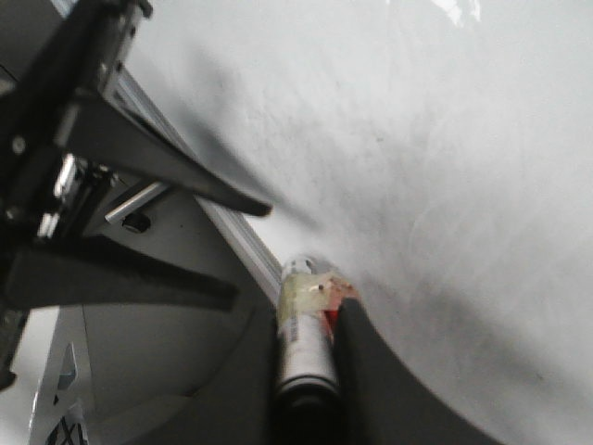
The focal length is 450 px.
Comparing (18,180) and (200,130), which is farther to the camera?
(200,130)

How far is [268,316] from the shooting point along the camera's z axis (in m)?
0.103

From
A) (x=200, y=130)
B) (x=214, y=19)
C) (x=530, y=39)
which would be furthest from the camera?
(x=200, y=130)

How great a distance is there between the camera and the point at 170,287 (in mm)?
157

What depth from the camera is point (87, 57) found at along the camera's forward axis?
0.521 feet

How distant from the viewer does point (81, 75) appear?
15.7 centimetres

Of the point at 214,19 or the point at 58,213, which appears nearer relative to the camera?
the point at 58,213

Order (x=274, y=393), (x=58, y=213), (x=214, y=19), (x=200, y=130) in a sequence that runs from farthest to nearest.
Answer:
(x=200, y=130)
(x=214, y=19)
(x=58, y=213)
(x=274, y=393)

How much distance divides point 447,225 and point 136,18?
14.7cm

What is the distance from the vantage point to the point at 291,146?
0.228m

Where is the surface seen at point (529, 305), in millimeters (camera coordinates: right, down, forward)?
(80, 32, 160)

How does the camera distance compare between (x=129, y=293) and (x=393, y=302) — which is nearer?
(x=129, y=293)

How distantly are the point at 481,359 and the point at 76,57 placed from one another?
184 mm

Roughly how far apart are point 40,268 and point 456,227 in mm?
147

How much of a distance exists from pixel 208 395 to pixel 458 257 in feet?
0.416

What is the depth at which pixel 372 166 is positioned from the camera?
0.642 ft

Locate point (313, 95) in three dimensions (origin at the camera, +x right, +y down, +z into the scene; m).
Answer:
(0.006, -0.055, 0.212)

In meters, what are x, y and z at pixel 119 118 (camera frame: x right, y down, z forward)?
(-0.060, -0.031, 0.151)

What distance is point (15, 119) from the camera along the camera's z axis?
0.150 meters

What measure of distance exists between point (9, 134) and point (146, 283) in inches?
2.58

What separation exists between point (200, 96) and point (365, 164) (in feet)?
0.430

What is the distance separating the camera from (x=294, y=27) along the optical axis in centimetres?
21.4

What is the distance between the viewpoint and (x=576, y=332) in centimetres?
15.1
